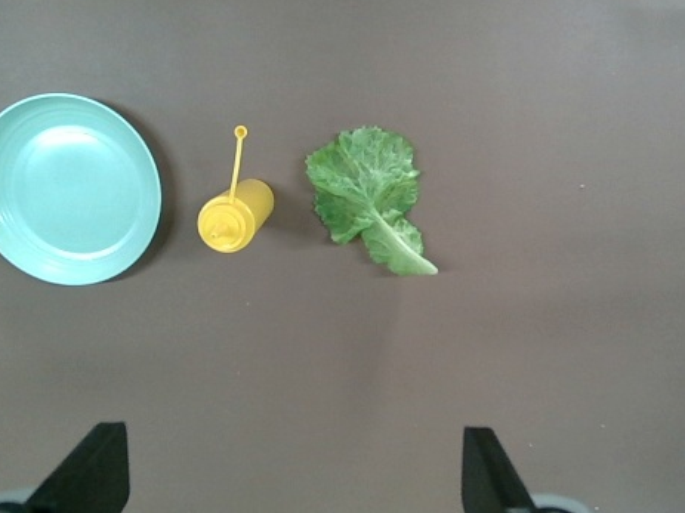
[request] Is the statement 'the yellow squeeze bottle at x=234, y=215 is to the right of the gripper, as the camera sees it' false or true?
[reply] false
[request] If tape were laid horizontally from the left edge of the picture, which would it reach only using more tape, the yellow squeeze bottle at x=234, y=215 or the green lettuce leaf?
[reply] the green lettuce leaf
